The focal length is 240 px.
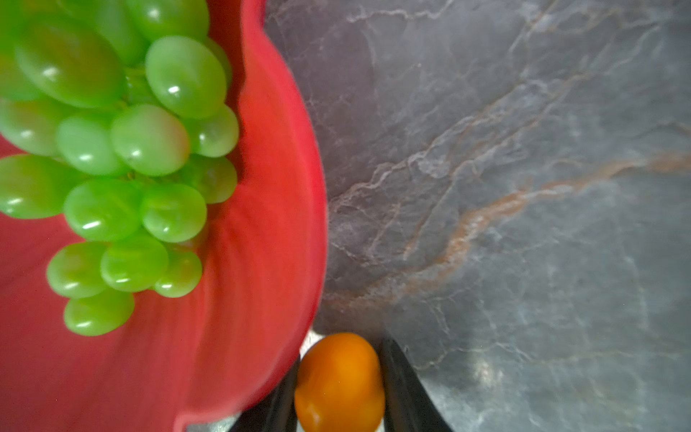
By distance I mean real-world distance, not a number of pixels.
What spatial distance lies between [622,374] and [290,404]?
0.347ft

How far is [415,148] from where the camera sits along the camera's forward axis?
85mm

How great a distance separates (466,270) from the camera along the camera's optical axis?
0.279 ft

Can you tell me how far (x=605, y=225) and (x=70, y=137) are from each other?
0.154 m

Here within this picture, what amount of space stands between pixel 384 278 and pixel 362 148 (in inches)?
1.85

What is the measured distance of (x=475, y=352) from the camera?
87 millimetres

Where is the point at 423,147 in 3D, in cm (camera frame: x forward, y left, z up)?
(8.4, -3.0, 2.2)

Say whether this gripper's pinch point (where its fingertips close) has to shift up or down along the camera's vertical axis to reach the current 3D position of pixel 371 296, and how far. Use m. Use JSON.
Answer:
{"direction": "up", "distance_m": 0.020}

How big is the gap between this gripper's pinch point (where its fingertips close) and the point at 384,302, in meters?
0.027

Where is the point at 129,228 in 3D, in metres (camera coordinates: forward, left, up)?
(0.076, 0.065, -0.004)

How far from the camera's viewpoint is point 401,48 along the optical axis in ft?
0.270

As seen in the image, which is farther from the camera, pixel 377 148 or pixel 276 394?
pixel 377 148

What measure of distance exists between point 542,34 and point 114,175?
0.133 m

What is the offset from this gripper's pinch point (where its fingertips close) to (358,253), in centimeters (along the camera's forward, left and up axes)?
(0.1, -0.9, 3.6)

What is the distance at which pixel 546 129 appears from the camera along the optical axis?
7.4cm

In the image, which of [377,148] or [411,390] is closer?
[411,390]

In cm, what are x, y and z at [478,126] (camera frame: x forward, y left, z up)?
(7.9, -4.6, 2.7)

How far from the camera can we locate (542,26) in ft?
0.234

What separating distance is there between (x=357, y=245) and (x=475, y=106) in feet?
0.198

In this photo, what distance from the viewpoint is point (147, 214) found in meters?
0.074

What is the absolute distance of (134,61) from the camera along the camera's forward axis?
2.63 inches

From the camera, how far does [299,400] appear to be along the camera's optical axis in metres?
0.077

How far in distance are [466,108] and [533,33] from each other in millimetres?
25

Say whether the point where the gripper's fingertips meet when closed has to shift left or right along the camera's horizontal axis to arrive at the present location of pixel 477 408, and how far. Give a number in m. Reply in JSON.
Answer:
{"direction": "right", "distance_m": 0.053}

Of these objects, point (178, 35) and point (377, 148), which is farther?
point (377, 148)
